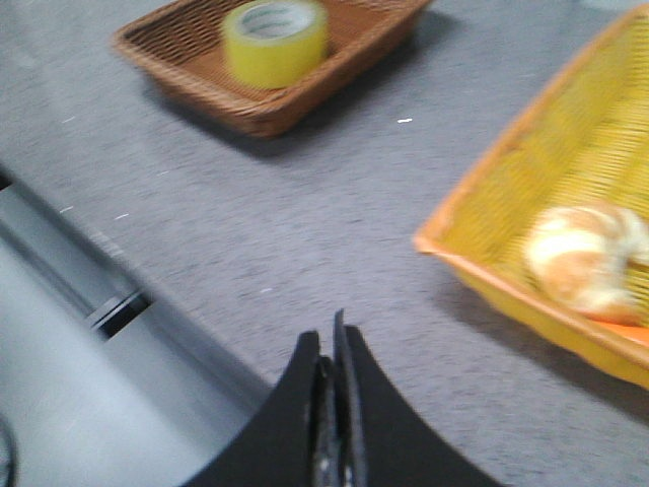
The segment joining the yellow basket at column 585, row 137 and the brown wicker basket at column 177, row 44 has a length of 448 mm.
